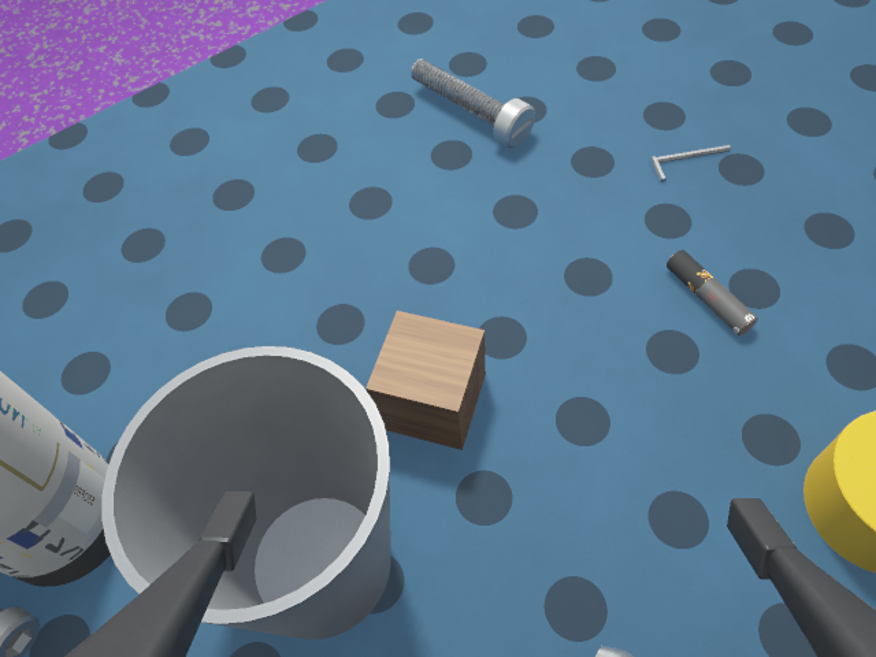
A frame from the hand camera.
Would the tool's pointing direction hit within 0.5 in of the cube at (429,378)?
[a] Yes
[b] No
b
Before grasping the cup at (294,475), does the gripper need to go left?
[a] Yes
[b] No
a
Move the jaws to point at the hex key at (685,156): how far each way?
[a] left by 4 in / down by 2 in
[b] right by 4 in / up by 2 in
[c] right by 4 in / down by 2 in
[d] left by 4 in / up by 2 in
b
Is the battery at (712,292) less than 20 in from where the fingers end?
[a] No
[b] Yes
b
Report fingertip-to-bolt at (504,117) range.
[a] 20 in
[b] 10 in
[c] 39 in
b
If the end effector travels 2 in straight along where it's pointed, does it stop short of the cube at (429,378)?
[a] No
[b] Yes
b
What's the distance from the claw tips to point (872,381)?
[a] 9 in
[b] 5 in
a
